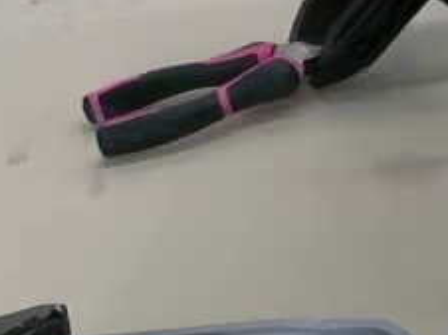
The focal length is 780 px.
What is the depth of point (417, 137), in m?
0.344
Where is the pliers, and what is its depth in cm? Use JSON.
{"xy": [258, 74], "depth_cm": 36.5}
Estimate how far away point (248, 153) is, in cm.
35.2
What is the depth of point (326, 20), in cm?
37.9
